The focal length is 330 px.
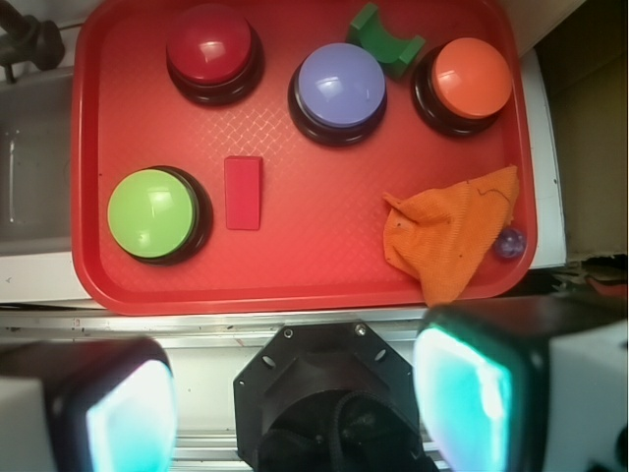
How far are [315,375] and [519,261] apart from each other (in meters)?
0.211

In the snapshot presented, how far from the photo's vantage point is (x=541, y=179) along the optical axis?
301mm

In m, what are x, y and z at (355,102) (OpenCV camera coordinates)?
(0.046, -0.113, 0.263)

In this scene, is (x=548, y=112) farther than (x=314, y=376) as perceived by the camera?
Yes

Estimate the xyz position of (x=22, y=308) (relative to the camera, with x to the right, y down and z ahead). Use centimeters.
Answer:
(-27.2, 6.6, 29.7)

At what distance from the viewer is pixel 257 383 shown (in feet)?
0.881

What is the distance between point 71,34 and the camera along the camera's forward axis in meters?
0.301

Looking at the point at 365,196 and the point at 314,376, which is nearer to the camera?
the point at 314,376

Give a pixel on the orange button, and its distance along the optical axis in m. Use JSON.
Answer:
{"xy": [471, 83], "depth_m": 0.262}

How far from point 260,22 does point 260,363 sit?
311mm

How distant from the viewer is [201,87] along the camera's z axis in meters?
0.276

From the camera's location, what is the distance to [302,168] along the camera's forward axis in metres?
0.294

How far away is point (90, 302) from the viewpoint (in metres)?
0.297

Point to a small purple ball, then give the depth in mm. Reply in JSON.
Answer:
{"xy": [510, 243], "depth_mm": 279}

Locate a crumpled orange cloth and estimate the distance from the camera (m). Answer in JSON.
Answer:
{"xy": [451, 233], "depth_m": 0.242}

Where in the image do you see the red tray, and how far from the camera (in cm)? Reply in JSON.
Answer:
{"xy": [296, 276], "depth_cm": 29.3}

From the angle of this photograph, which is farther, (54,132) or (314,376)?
(54,132)

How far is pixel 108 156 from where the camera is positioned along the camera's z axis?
295mm

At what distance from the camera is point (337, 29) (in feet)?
0.973

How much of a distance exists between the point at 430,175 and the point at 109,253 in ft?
1.005

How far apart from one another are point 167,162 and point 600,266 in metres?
0.426
